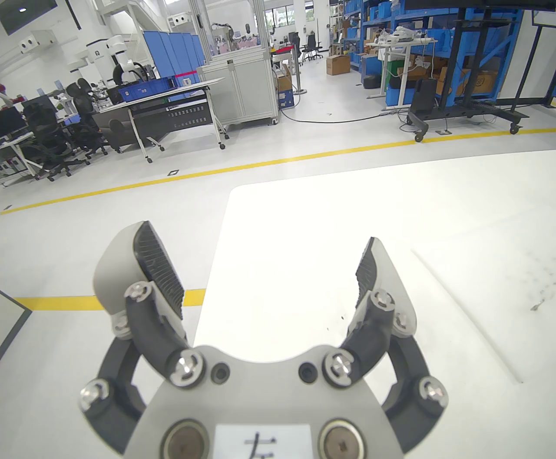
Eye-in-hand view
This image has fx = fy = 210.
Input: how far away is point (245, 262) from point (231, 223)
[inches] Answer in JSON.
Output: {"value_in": 4.3}
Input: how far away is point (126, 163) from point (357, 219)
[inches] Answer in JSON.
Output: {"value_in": 131.4}
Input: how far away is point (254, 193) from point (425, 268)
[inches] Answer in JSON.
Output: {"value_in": 14.5}
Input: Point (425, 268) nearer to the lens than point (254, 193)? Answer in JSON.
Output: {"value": true}
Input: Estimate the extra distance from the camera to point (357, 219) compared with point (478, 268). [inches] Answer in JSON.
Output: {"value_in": 4.2}
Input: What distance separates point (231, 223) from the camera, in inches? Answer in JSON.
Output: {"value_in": 17.4}
